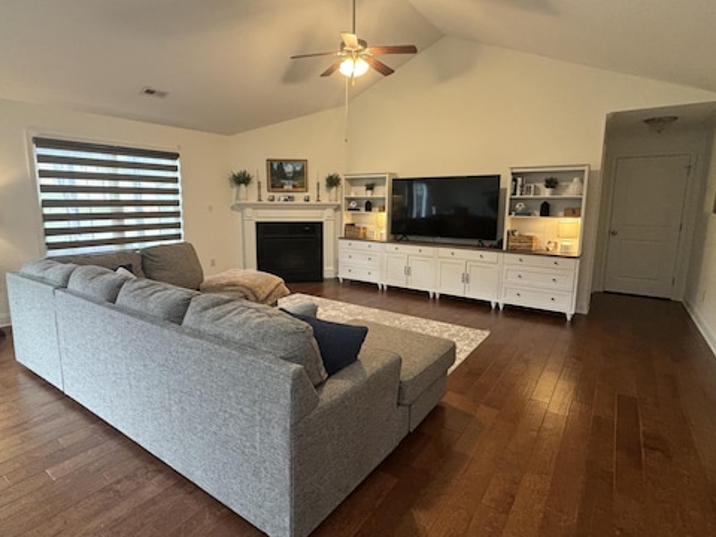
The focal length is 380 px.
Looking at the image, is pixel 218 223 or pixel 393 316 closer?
pixel 393 316

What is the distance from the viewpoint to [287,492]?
1452 millimetres

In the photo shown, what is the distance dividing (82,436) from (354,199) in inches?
196

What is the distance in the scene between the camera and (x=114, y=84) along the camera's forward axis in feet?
12.9

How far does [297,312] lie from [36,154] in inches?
169

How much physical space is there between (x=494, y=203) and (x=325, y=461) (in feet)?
14.4

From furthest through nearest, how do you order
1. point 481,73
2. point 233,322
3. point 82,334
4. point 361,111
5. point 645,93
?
1. point 361,111
2. point 481,73
3. point 645,93
4. point 82,334
5. point 233,322

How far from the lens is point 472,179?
526 cm

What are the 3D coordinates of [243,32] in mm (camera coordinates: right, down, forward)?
(-1167, -2398, 3711)

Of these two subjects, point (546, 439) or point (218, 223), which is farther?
point (218, 223)

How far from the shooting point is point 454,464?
2108mm

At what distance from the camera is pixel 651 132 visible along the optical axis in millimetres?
5558

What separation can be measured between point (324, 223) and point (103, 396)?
183 inches

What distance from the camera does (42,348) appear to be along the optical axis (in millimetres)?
2695

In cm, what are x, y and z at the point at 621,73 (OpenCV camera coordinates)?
(292, -219, 439)

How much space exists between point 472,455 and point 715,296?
139 inches

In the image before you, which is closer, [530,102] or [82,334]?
[82,334]

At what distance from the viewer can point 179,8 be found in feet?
10.2

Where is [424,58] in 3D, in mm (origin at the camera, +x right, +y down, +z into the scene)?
(952, -3107, 5597)

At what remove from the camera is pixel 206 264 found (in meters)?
6.22

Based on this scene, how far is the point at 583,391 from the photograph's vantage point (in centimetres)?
296

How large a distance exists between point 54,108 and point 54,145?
0.43 metres

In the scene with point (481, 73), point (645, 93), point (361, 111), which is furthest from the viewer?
point (361, 111)
